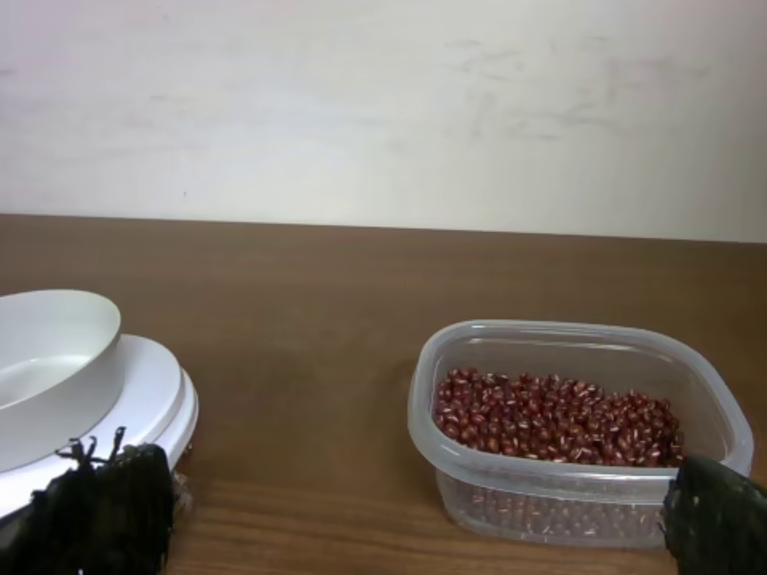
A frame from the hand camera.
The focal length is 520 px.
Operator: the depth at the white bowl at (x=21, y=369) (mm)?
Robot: 321
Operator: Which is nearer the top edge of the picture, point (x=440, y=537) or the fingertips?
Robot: the fingertips
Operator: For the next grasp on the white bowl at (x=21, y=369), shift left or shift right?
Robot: left
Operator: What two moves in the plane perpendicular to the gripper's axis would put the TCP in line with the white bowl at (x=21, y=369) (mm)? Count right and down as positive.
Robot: (-255, 110)
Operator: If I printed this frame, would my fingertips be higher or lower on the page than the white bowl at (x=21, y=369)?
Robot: lower
